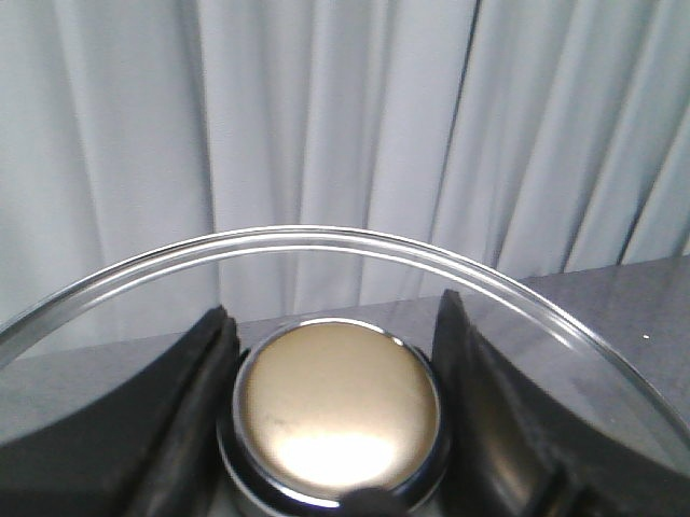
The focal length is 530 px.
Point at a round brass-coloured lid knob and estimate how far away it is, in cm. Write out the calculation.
Pixel: (336, 409)
Edges: (237, 428), (435, 386)
Size in pixels = √((435 − 237)² + (428 − 386)²) = 202 px
True size ≈ 3.8 cm
Distance = focal length × true size / size in pixels = 530 × 3.8 / 202 = 10.0 cm
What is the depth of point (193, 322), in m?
0.649
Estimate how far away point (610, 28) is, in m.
0.649
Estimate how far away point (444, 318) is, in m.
0.120
